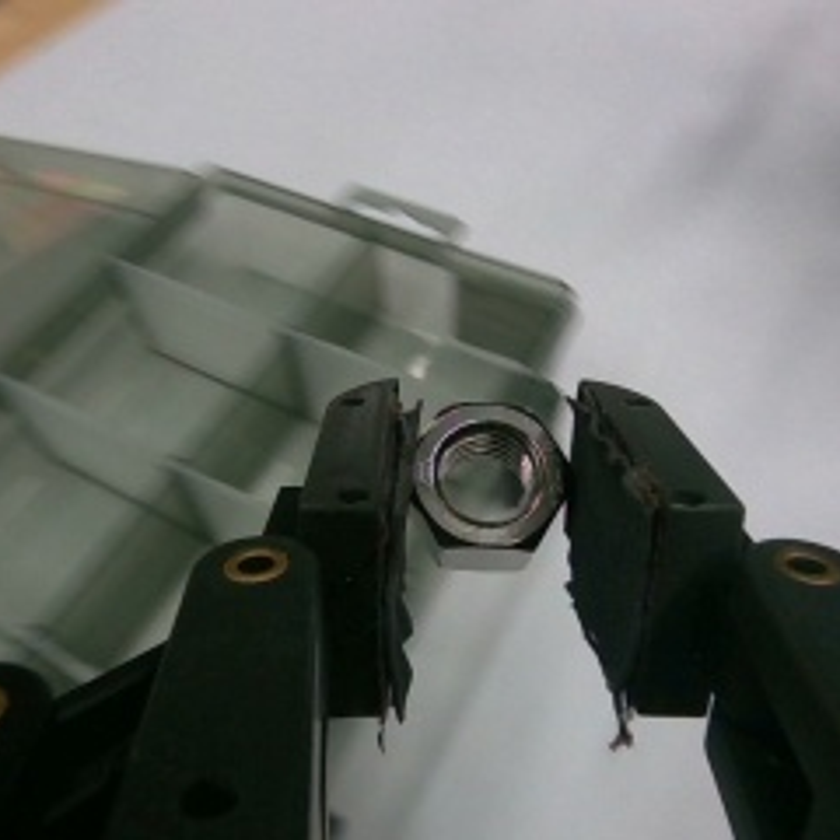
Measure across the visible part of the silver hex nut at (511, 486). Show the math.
Real size ≈ 1.8 cm
Edge pixels: (414, 486), (565, 486)
Size in pixels = 565 - 414 = 151 px
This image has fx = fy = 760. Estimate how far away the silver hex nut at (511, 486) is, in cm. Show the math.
Distance = focal length × real size / size in pixels = 760 × 1.8 / 151 = 9.1 cm
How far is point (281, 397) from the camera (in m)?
0.234
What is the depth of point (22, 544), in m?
0.214
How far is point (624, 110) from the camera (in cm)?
32.8
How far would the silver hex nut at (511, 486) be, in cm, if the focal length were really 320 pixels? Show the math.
Distance = focal length × real size / size in pixels = 320 × 1.8 / 151 = 3.8 cm
